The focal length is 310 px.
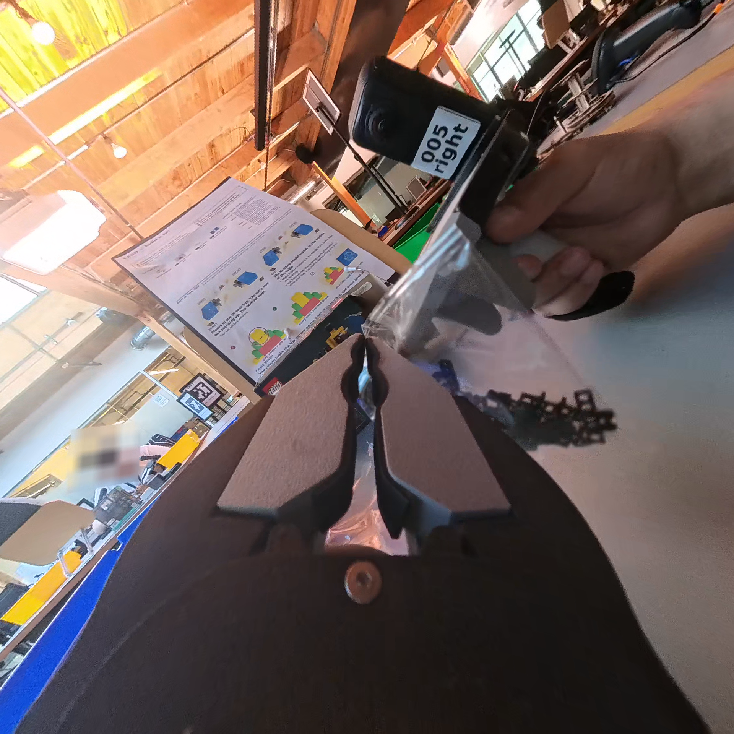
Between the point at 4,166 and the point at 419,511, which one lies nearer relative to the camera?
the point at 419,511

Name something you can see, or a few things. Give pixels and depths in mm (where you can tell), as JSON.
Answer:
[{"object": "grey table", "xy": [655, 476], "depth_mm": 125}, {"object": "clear plastic bag", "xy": [445, 302]}, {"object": "instruction sheet", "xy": [254, 274], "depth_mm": 505}, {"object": "dark lego box", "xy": [299, 366]}]

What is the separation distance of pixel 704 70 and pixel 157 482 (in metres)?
2.245

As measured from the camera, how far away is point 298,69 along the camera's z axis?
427.1cm

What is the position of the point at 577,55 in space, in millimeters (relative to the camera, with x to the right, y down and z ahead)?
(1740, -2582, 2550)

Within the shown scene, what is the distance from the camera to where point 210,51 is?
10.917ft

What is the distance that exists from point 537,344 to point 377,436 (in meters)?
0.082

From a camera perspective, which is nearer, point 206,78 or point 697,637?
point 697,637

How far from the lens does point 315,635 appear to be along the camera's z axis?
44 millimetres

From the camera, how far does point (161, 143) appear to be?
378.1 cm

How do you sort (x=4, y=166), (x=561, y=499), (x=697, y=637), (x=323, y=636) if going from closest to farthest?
(x=323, y=636) → (x=561, y=499) → (x=697, y=637) → (x=4, y=166)

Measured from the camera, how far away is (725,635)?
0.086 m

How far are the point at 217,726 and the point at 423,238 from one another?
583mm

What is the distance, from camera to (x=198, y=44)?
9.427 ft

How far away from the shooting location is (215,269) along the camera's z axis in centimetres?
51.5

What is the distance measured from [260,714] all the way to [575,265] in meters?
0.214

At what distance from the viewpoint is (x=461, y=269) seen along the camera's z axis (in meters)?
0.130

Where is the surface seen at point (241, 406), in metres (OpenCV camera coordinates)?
(-0.769, 0.242, 1.881)
